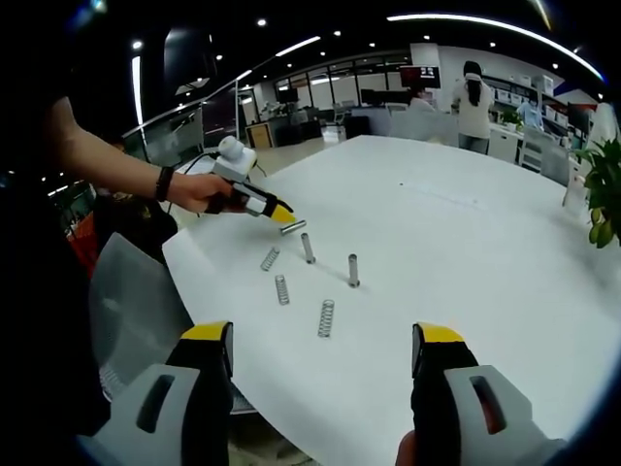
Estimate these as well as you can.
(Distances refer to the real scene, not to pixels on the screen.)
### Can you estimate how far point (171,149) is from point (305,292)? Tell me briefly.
Going straight from point (305,292) to point (171,149) covers 6.081 m.

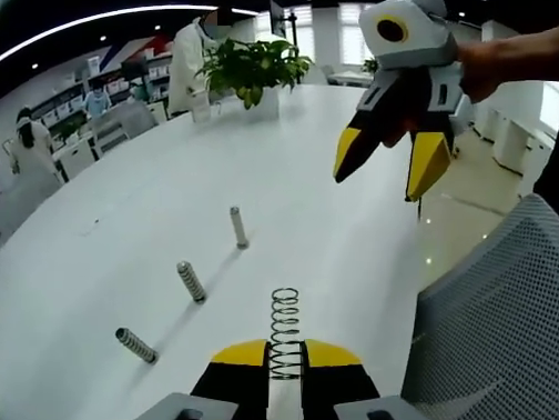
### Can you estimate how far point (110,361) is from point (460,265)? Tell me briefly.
Going straight from point (460,265) to point (110,361) covers 0.391 m.

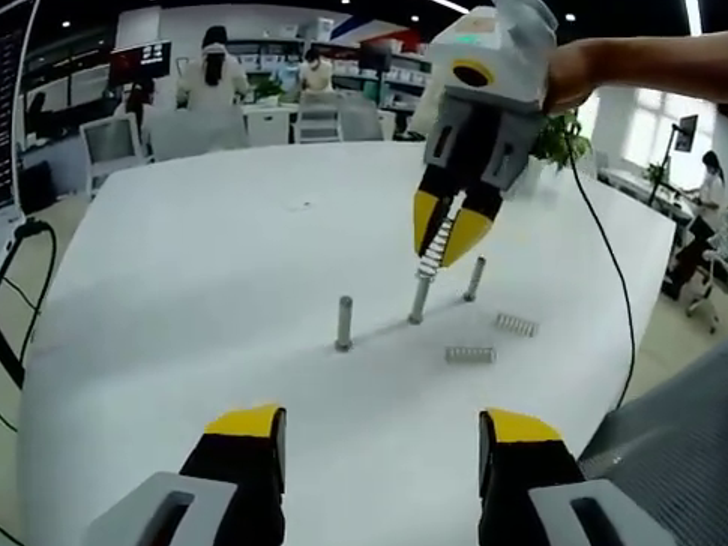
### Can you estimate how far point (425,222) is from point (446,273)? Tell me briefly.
Going straight from point (446,273) to point (425,222) covers 0.225 m.

